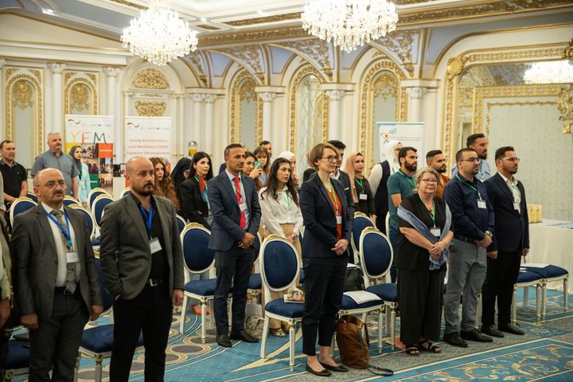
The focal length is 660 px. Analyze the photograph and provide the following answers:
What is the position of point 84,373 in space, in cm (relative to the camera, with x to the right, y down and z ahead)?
(-135, 123, 446)

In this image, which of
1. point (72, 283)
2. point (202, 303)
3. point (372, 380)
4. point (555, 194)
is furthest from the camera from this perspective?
point (555, 194)

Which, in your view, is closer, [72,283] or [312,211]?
[72,283]

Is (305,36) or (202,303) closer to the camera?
(202,303)

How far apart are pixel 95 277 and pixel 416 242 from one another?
2394mm

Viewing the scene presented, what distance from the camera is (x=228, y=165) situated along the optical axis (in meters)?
5.20

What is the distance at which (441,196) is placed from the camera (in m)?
6.22

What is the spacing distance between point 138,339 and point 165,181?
2845mm

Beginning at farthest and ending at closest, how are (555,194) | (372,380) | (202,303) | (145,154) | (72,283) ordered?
(145,154), (555,194), (202,303), (372,380), (72,283)

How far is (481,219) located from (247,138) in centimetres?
951

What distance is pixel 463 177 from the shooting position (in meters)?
5.38

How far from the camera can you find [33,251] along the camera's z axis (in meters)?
3.31

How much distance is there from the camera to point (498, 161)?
579 cm

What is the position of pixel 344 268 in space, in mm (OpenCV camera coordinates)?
(400, 531, 4551)

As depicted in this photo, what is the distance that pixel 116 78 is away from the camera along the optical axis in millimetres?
13562

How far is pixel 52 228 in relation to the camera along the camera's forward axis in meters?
3.36

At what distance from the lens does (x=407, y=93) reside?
11.2 metres

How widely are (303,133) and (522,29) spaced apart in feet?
16.3

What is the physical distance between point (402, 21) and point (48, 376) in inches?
303

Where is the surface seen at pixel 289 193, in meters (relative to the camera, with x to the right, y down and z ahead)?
(0.02, 0.02, 5.79)

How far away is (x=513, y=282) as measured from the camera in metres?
5.87

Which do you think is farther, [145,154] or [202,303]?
[145,154]

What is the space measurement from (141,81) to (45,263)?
11528 millimetres
